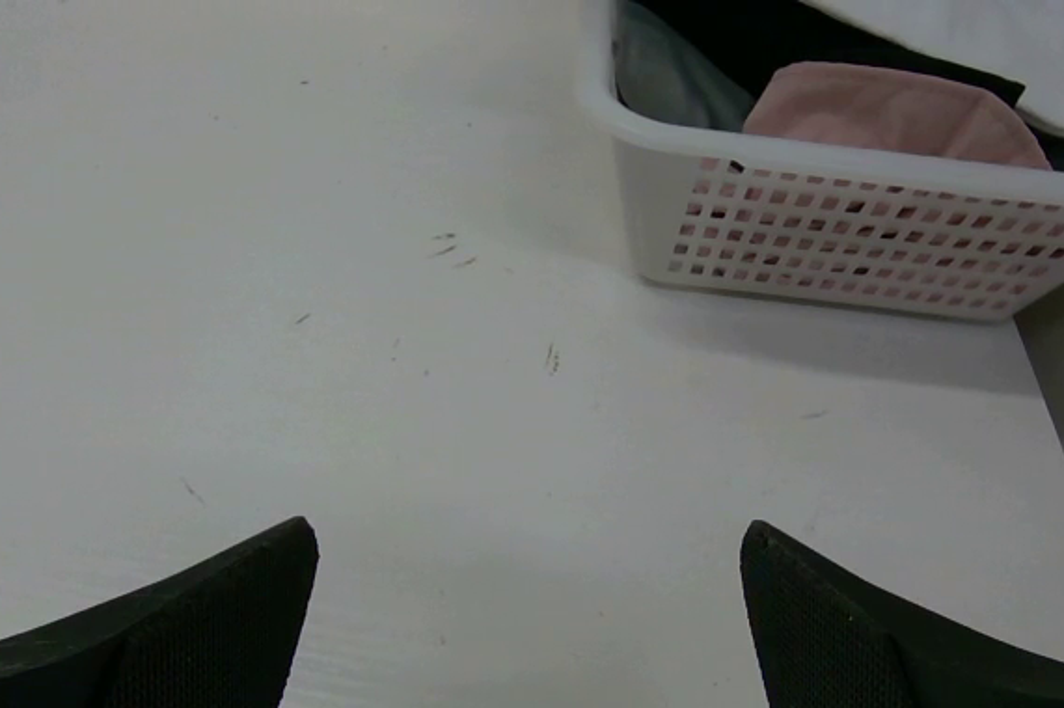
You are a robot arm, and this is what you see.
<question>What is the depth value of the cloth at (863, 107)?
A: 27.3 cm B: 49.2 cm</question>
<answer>A: 27.3 cm</answer>
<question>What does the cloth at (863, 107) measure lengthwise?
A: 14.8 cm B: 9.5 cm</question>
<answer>B: 9.5 cm</answer>
